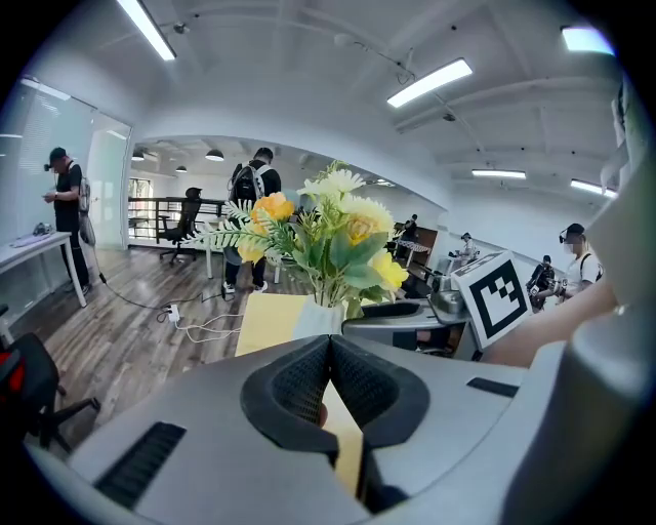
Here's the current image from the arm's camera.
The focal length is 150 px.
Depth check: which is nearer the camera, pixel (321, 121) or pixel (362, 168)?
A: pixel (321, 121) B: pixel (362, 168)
A
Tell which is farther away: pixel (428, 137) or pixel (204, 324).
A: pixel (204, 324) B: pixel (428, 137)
B
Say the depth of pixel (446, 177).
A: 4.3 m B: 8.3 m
A
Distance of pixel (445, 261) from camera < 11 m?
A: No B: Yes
B
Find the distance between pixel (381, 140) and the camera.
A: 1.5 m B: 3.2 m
B
